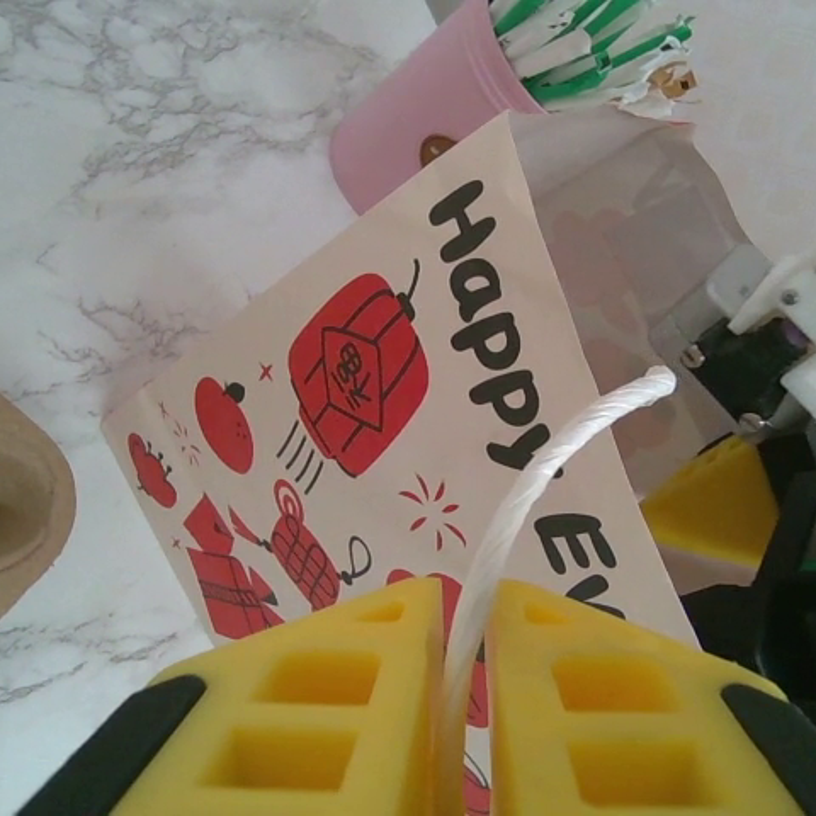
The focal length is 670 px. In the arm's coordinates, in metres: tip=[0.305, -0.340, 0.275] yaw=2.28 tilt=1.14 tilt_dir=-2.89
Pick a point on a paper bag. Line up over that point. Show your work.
Paper bag: at (332, 451)
Going straight down, the gripper lands at: (28, 670)
Offset right in the image ≈ 0.034 m
Offset up in the image ≈ 0.061 m
Image right, in the arm's axes = (cos(yaw), sin(yaw)) = (cos(2.28), sin(2.28)) = (-0.651, 0.759)
Image up, in the arm's axes = (-sin(yaw), cos(yaw)) = (-0.759, -0.651)
Move = offset right * image right + offset up * image up = 0.034 * (-0.651, 0.759) + 0.061 * (-0.759, -0.651) = (-0.068, -0.014) m
Target = tip + move = (0.305, -0.340) + (-0.068, -0.014) = (0.237, -0.354) m
Distance to move = sqrt((-0.068)^2 + (-0.014)^2) = 0.069 m
Lined up before the move (within 0.02 m)? 0.069 >= 0.02, so no
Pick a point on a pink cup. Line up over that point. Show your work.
Pink cup: at (453, 85)
Going straight down, the gripper lands at: (28, 670)
Offset right in the image ≈ 0.110 m
Offset up in the image ≈ 0.319 m
Image right, in the arm's axes = (cos(yaw), sin(yaw)) = (cos(2.28), sin(2.28)) = (-0.651, 0.759)
Image up, in the arm's axes = (-sin(yaw), cos(yaw)) = (-0.759, -0.651)
Move = offset right * image right + offset up * image up = 0.110 * (-0.651, 0.759) + 0.319 * (-0.759, -0.651) = (-0.314, -0.124) m
Target = tip + move = (0.305, -0.340) + (-0.314, -0.124) = (-0.009, -0.464) m
Distance to move = sqrt((-0.314)^2 + (-0.124)^2) = 0.338 m
Lined up before the move (within 0.02 m)? 0.338 >= 0.02, so no
